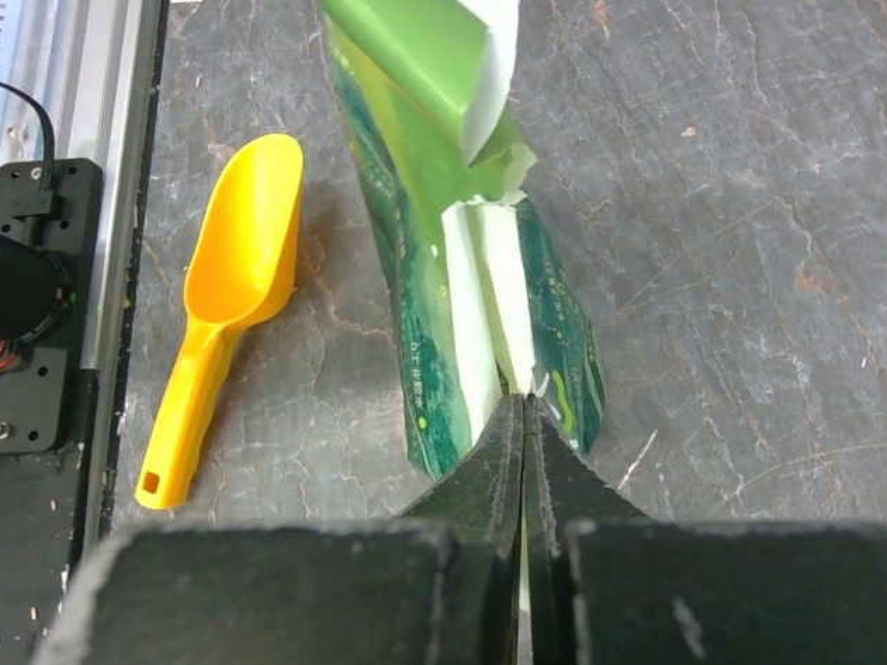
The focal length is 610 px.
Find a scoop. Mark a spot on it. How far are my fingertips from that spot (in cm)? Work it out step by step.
Where the fingertips would meet: at (523, 410), depth ≈ 14.9 cm
Scoop: at (238, 288), depth ≈ 36.1 cm
Ahead = object depth - fingertip depth = 36.1 - 14.9 = 21.2 cm
Right of the fingertips ≈ -17.4 cm
Down from the fingertips ≈ -4.8 cm
Total distance = √(ahead² + right² + down²) = √(21.2² + (-17.4)² + (-4.8)²) = 27.8 cm
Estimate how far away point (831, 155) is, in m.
0.399
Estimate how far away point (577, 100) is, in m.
0.418
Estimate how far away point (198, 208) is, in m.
0.413
